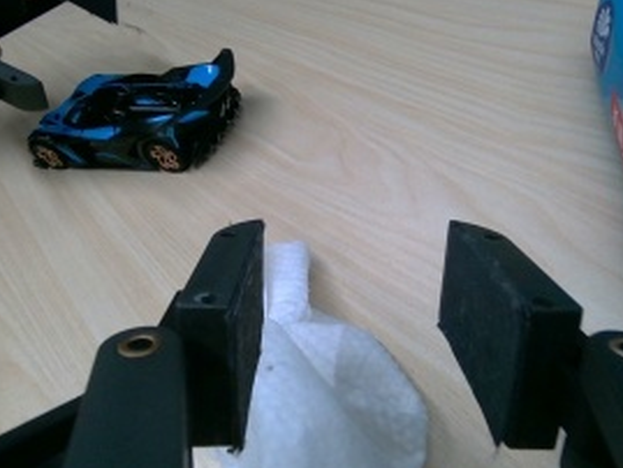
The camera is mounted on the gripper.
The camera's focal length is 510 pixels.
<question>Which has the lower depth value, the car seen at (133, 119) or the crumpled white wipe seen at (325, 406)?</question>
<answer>The crumpled white wipe.</answer>
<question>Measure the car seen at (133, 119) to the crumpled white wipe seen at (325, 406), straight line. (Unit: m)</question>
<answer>Around 0.195 m.</answer>
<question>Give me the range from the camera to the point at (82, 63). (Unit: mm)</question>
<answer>Around 413 mm.</answer>
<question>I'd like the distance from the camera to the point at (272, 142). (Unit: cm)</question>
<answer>Around 26.6 cm.</answer>
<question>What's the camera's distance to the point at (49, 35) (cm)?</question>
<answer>Around 48.6 cm.</answer>
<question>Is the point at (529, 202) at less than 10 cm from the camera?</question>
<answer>No.</answer>
